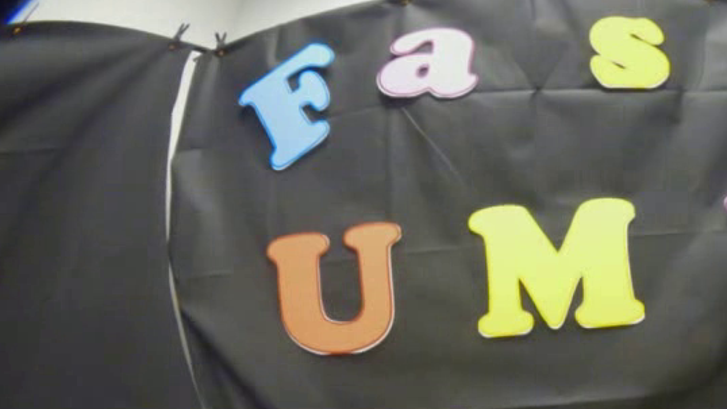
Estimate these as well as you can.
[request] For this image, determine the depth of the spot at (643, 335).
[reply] 68.9 cm
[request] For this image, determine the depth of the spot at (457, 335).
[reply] 82.7 cm
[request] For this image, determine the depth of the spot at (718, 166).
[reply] 74.9 cm
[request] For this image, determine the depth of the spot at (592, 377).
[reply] 69.8 cm
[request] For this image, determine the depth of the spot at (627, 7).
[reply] 95.3 cm
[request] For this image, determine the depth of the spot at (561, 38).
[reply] 97.2 cm
